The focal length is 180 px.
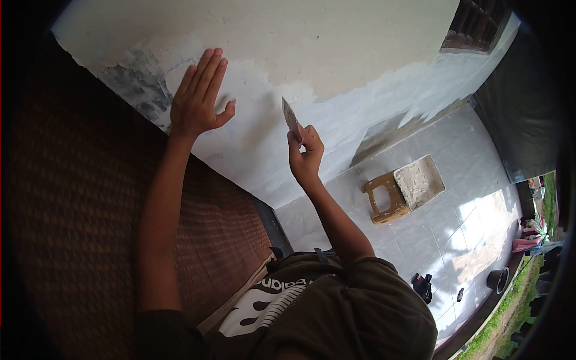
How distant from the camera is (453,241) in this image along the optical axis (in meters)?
1.27

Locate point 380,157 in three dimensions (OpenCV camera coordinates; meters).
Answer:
(0.880, -0.257, 1.576)

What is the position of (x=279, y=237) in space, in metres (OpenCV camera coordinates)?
(-0.069, 0.464, 1.572)

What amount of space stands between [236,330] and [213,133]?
0.41m

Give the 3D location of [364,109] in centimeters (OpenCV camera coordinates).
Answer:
(30.4, -29.5, 64.0)

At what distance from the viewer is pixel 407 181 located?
998 mm

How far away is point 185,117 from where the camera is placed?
26.8 cm

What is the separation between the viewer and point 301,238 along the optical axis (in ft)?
4.63

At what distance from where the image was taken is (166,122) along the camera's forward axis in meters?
0.29

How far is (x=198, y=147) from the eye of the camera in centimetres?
42.5

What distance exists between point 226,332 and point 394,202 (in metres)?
1.17

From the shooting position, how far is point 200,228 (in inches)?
24.06

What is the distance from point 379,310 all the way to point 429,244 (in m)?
1.71

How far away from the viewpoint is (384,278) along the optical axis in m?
0.25

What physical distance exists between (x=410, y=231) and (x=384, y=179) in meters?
0.66

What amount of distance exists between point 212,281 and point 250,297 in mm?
263

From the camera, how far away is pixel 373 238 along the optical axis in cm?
137.5

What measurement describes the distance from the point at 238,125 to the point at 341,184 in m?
1.28
